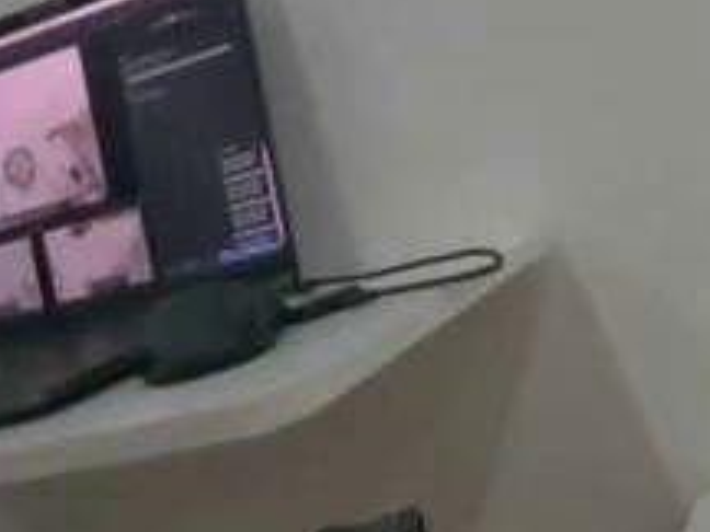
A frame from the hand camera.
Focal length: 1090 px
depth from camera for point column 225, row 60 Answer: Approximately 0.809 metres.
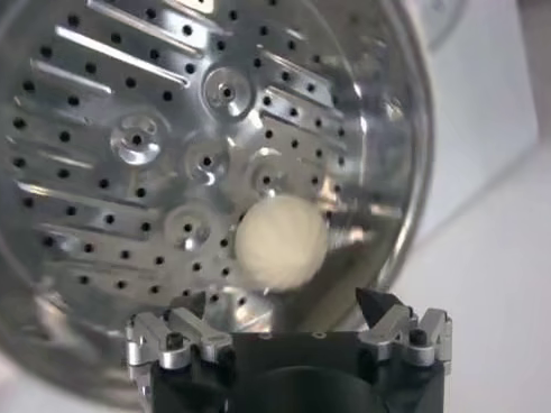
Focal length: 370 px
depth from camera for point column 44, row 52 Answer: Approximately 0.215 metres.
